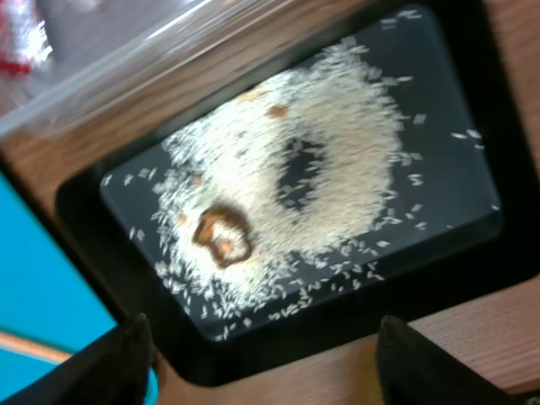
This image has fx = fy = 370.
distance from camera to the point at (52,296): 30.6 cm
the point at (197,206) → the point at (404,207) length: 14.6 cm
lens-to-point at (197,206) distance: 26.4 cm
